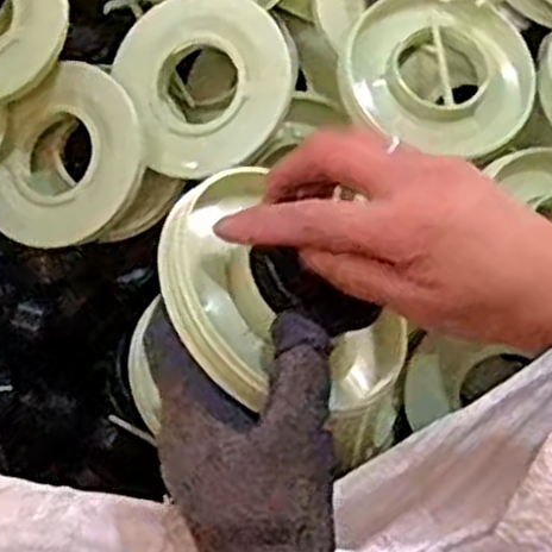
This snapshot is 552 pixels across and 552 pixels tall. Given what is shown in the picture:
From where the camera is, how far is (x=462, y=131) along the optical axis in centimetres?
62.5

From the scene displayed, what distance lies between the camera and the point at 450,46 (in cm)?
64.0

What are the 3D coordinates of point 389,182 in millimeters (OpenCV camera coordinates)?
(48, -39, 387)

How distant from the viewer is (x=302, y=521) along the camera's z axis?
14.17 inches

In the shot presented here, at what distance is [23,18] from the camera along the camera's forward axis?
0.610 metres

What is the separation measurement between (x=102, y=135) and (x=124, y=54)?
59 millimetres

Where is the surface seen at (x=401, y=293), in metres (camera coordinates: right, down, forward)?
(0.052, 0.007, 0.386)

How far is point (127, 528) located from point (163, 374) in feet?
0.392

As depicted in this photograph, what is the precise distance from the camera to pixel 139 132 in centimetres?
62.9

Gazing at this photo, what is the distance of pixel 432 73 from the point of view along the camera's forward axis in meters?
0.640

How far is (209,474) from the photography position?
0.371 meters

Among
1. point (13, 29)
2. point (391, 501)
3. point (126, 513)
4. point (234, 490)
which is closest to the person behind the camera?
point (234, 490)

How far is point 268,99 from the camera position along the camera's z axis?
61.9cm

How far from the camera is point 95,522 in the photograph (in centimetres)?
47.1

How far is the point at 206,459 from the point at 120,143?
1.044 ft

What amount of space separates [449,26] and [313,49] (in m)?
0.100

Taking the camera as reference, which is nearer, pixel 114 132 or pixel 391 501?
pixel 391 501

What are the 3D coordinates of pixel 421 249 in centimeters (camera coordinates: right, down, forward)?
(5.9, -1.1, 37.5)

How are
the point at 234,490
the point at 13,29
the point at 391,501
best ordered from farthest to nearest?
the point at 13,29
the point at 391,501
the point at 234,490

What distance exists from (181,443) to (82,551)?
0.119 metres

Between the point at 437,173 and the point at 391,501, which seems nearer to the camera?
the point at 437,173

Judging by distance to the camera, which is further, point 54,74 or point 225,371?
point 54,74

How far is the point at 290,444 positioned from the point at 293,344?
47 millimetres
